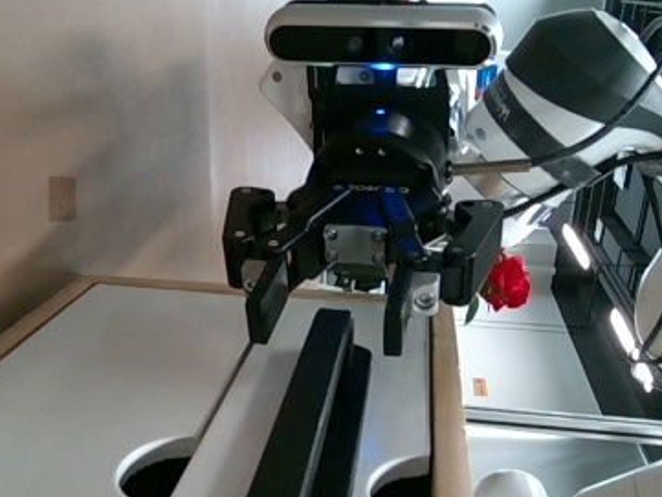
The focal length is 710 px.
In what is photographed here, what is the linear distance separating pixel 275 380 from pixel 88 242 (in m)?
0.174

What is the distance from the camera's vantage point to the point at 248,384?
0.289m

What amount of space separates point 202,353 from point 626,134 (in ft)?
0.987

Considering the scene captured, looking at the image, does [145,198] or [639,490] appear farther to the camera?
[639,490]

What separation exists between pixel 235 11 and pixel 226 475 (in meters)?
0.568

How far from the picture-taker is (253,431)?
0.257 metres

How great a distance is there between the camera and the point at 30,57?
33.8 cm

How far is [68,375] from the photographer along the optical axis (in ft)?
0.955

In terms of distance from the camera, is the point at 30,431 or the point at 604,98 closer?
the point at 30,431

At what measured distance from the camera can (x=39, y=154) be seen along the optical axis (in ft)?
1.151

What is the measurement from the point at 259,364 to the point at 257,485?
132 millimetres

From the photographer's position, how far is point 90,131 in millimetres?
405

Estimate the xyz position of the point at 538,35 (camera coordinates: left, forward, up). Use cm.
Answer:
(-13.0, 45.5, 13.3)

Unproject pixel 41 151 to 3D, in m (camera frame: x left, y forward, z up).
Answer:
(0.142, 0.351, 0.047)

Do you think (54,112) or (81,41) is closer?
(54,112)

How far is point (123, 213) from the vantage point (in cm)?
45.9

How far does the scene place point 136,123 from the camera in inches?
18.65

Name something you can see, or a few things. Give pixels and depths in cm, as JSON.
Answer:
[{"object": "handle", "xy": [307, 435], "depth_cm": 19.5}]
